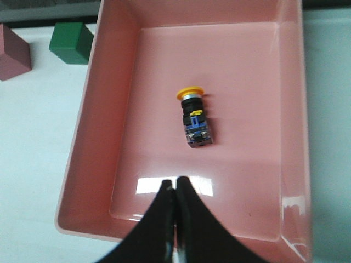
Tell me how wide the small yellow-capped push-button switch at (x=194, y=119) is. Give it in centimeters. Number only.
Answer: 2.8
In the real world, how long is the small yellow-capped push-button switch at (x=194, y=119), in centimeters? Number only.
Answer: 7.4
